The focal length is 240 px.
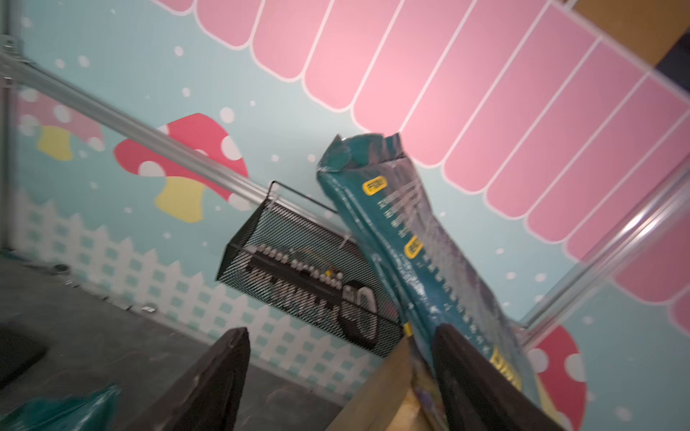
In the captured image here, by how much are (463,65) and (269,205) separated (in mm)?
436

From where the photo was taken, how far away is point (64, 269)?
0.597 m

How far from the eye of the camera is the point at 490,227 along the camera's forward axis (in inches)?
20.94

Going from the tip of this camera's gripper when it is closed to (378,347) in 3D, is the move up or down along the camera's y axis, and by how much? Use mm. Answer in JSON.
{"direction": "down", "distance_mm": 180}

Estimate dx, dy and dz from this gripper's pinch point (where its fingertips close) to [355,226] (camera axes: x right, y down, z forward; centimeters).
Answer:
(1.0, -4.0, 6.1)

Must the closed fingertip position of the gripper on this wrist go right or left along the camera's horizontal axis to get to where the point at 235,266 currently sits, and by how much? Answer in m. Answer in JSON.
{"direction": "left", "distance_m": 0.180}

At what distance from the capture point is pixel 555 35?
1.334ft

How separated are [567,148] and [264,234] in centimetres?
61.9

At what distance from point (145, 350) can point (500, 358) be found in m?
0.701

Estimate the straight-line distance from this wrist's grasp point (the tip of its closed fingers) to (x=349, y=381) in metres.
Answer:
0.741

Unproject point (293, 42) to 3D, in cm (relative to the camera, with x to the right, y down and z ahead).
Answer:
(-8.4, -27.8, 43.4)

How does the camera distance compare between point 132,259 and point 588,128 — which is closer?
point 588,128

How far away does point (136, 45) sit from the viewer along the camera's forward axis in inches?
17.39

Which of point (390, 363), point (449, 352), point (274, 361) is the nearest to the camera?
point (449, 352)

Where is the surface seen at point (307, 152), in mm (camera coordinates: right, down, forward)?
(-66, -108, 495)

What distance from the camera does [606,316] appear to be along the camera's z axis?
47.4 cm

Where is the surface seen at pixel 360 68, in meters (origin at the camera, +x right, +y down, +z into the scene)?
(0.039, -0.240, 0.442)

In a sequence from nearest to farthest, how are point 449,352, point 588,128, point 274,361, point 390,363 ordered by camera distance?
point 449,352 → point 390,363 → point 588,128 → point 274,361

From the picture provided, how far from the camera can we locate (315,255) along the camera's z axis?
514 millimetres

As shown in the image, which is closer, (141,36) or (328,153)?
(328,153)

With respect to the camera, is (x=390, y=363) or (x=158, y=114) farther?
(x=158, y=114)

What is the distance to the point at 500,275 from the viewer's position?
0.569m

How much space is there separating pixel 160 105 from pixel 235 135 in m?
0.153

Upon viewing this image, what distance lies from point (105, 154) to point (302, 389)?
70.7cm

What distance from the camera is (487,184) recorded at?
1.633ft

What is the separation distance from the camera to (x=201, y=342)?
62.0cm

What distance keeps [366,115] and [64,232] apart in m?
0.752
